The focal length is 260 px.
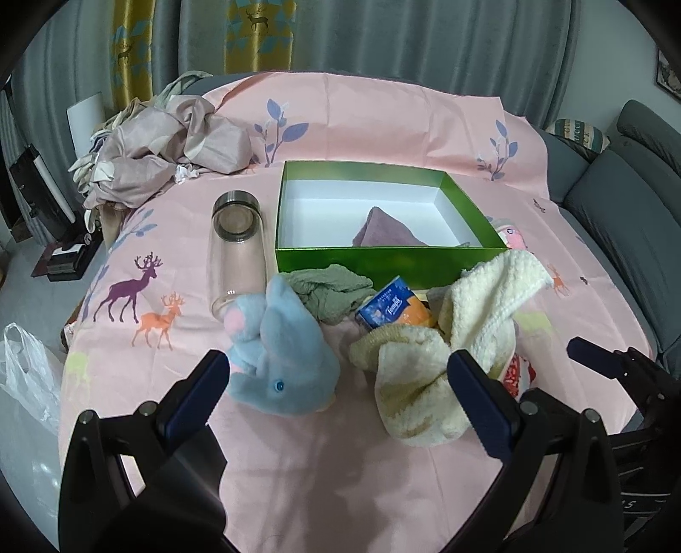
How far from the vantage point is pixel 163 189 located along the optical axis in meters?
0.392

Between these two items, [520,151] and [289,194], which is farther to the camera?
[520,151]

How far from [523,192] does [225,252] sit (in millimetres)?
777

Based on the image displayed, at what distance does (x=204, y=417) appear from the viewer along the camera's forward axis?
75mm

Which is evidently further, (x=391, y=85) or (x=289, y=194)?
(x=391, y=85)

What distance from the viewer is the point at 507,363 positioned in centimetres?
19.2

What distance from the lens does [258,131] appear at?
0.481 metres

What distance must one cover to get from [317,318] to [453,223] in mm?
277

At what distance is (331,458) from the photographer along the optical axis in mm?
173

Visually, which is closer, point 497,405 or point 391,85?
point 497,405

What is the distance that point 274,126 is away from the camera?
481 mm

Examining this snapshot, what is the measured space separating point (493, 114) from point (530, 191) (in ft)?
0.887

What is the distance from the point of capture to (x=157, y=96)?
15.52 inches

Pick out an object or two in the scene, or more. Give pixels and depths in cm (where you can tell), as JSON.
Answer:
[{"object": "purple towel", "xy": [383, 232], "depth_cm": 30.9}, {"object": "clear glass jar", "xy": [238, 251]}, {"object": "blue plush toy", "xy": [281, 353], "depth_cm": 15.3}, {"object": "green cloth", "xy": [332, 294], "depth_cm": 24.5}, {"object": "tissue pack", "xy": [387, 306], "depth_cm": 22.2}, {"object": "white plastic bag", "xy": [26, 370]}]

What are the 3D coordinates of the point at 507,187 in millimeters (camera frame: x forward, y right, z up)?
(589, 461, 253)

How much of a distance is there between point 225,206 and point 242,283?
0.324ft

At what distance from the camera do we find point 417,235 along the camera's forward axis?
38.0 centimetres

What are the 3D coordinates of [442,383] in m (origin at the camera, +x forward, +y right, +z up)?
(0.180, 0.077, -0.081)
